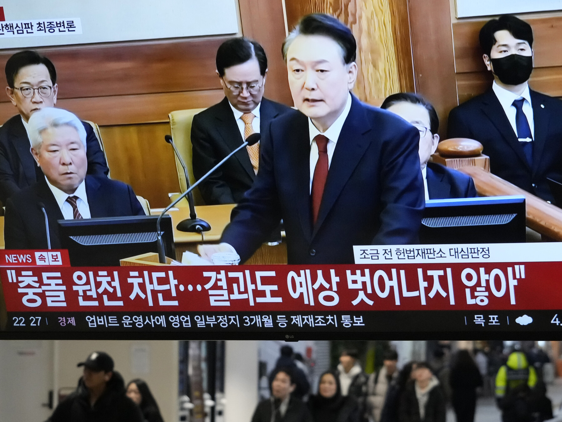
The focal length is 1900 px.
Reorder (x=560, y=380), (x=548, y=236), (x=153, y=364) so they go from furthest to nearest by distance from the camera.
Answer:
(x=560, y=380), (x=153, y=364), (x=548, y=236)

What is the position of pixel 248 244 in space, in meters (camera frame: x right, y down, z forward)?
(-0.10, 0.10, 5.82)

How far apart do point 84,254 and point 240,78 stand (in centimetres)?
83

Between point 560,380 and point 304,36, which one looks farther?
point 560,380

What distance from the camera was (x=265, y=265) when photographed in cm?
582

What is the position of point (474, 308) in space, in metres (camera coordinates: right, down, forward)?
(0.57, 0.29, 5.62)

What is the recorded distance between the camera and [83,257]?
19.9ft

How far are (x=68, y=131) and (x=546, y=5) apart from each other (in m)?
1.66

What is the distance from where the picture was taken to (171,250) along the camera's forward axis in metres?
5.95

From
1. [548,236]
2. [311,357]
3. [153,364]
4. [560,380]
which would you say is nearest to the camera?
[548,236]

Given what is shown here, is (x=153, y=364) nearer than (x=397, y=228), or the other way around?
(x=397, y=228)

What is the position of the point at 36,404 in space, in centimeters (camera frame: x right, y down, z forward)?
(-298, 236, 2307)

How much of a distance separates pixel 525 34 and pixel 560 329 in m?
0.88

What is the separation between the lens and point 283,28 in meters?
5.55

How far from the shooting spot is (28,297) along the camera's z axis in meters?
6.25

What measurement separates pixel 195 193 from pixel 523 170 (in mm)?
1036

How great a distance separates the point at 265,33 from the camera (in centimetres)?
557

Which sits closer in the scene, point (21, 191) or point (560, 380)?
point (21, 191)

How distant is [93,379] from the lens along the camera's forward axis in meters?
11.5

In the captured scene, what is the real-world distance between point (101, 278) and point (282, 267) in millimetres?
646

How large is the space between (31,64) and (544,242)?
169 centimetres

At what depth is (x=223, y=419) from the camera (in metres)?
26.0

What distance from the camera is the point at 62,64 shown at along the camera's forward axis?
19.2 ft
